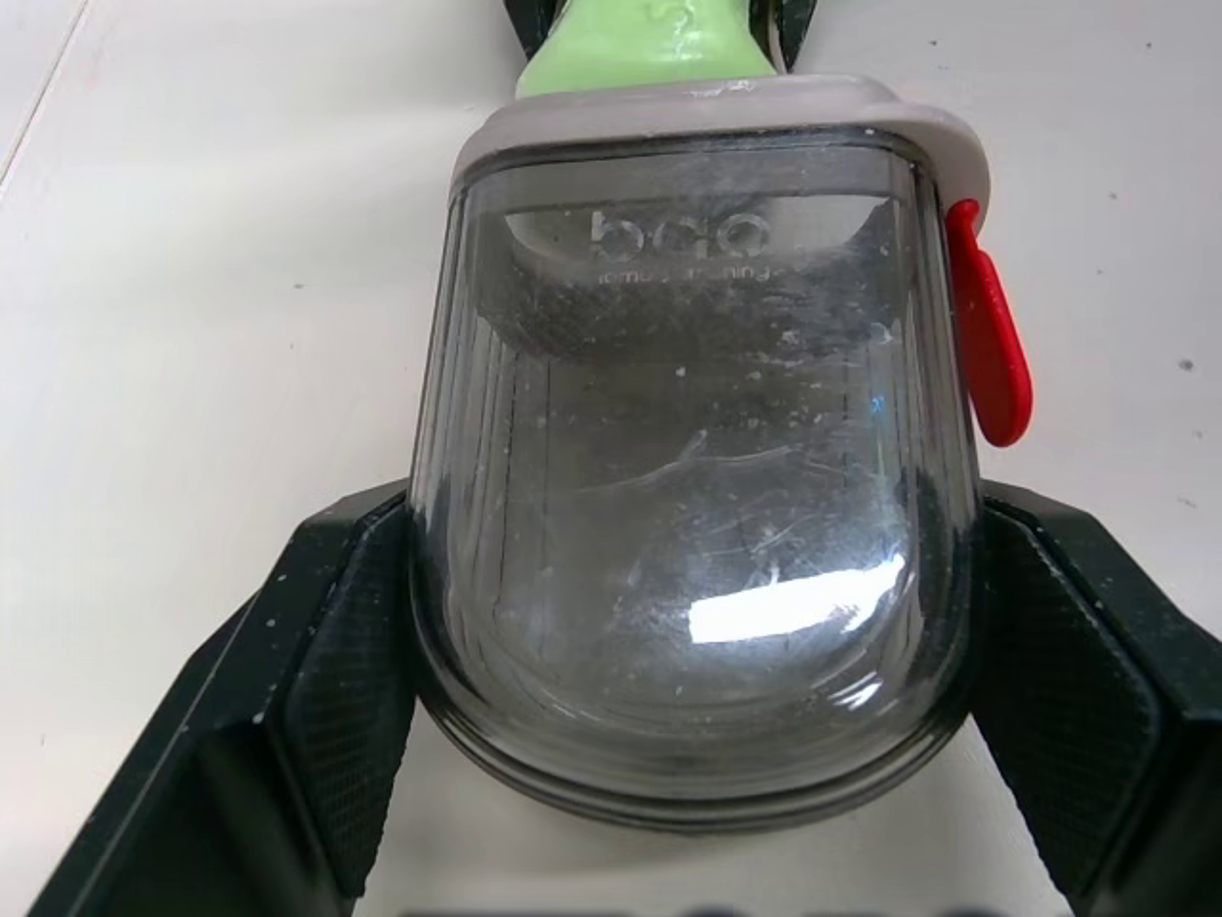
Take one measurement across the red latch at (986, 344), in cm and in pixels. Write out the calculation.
Physical size ~ 3.1 cm
Opposite edges: (947, 221), (1018, 441)
Size in the image = sqrt((1018 - 947)**2 + (441 - 221)**2) = 231 px
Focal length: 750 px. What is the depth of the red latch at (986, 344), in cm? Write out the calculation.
Distance from the camera = focal length * physical size / size in the image = 750 * 3.1 / 231 = 10.1 cm
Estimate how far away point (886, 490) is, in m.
0.079
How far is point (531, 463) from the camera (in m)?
0.084
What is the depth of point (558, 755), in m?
0.074
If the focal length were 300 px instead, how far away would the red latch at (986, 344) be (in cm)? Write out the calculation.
Distance from the camera = focal length * physical size / size in the image = 300 * 3.1 / 231 = 4.0 cm
